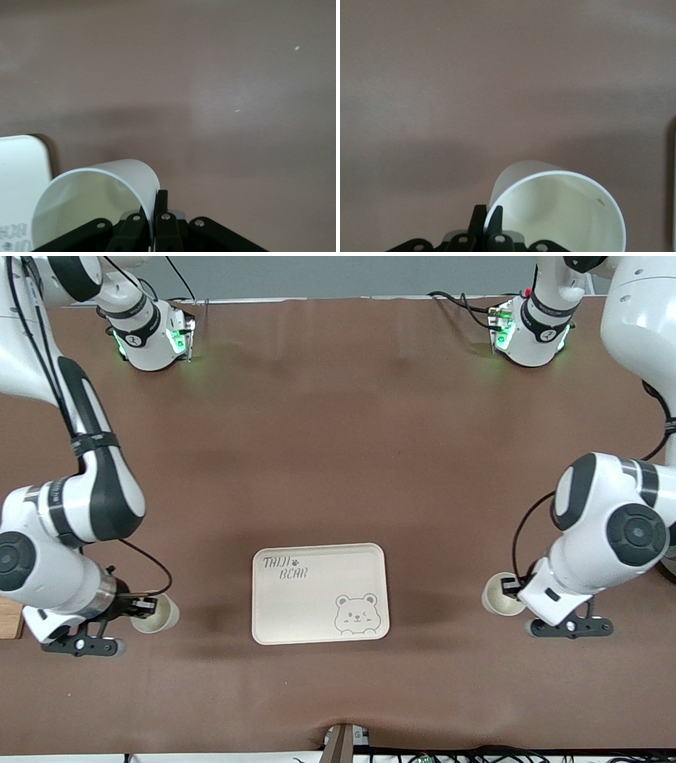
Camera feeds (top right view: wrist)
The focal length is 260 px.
Operator: What depth does the camera see the point at (673, 120) at?
Robot: 13.7 inches
Operator: What's the range from the camera to the cup at (560, 212)?
Robot: 7.9 inches
Operator: Compute the depth of the point at (483, 223) in camera coordinates.
Robot: 5.4 inches
Operator: Range to the point at (419, 21)?
Robot: 12.9 inches
Operator: Please report the distance between the lens and the point at (636, 128).
Robot: 13.7 inches
Operator: What's the z-distance of the point at (372, 58) from the camera?
Robot: 13.0 inches
Operator: How far does the point at (447, 31) lie from the point of view of this shot?
Robot: 13.0 inches
